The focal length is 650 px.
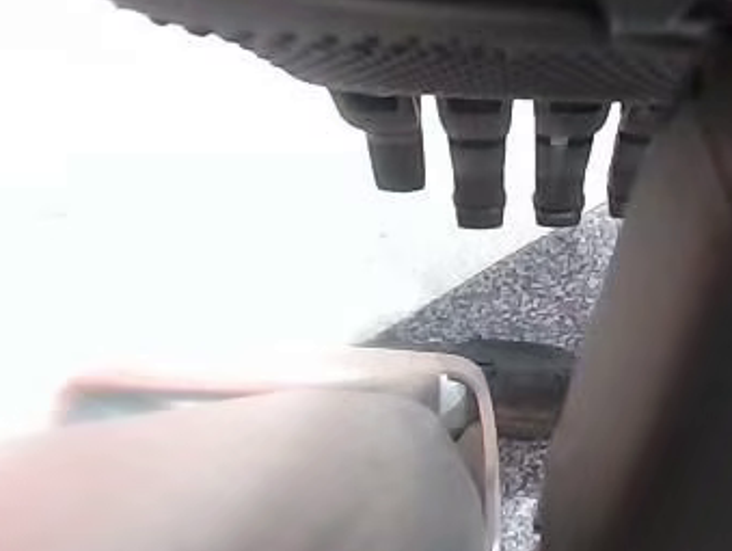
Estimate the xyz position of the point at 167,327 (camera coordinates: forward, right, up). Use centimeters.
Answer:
(53.5, -14.3, -3.9)

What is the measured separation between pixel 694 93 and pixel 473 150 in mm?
127

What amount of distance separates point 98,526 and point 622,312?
65 mm

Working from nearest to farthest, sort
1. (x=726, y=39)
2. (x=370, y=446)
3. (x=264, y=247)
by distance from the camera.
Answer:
(x=726, y=39)
(x=370, y=446)
(x=264, y=247)

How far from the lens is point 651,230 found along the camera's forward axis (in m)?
0.062

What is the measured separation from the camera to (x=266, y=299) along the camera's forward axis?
52.5 cm

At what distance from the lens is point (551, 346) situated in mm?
498

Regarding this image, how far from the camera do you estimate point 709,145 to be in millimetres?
52

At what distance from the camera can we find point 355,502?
0.350 ft

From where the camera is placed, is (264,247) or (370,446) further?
(264,247)

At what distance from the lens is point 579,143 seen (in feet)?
0.406

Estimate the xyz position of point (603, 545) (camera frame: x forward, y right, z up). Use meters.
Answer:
(0.072, 0.027, -0.032)

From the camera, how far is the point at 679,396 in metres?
0.058

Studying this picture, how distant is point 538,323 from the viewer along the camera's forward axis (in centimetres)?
50.5

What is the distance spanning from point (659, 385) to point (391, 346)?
455 mm

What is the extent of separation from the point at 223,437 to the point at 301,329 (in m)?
0.413

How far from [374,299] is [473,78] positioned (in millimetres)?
438

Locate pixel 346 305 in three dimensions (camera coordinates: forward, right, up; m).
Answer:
(0.517, -0.013, -0.024)

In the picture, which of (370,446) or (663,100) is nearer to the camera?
(663,100)

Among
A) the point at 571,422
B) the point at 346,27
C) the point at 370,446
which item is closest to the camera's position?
the point at 346,27

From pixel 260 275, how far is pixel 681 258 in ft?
1.586

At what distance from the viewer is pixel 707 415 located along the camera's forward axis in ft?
0.184

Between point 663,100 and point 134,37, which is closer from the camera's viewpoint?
point 663,100
